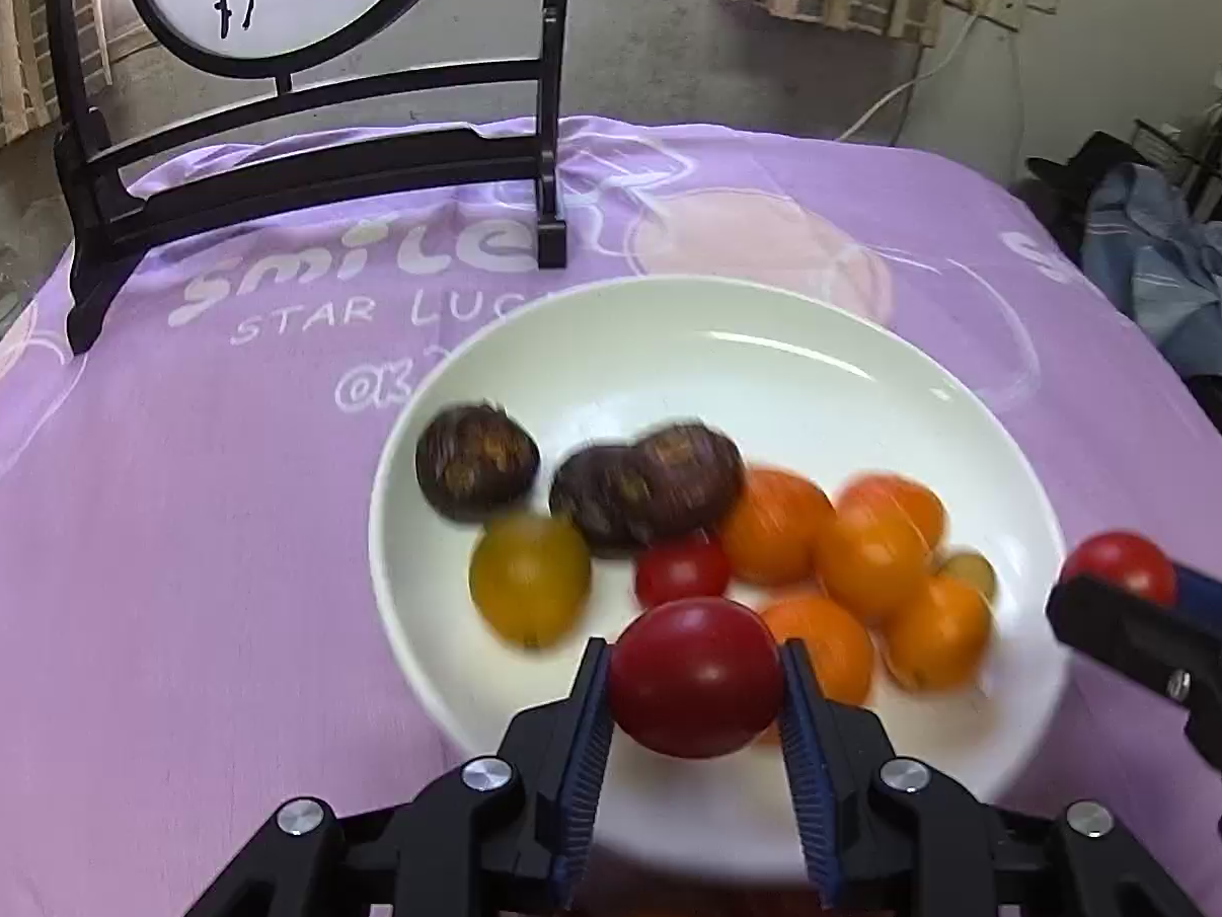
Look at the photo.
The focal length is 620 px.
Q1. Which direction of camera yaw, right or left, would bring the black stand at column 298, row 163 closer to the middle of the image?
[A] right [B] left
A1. [B]

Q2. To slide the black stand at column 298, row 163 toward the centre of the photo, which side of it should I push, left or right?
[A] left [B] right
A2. [A]

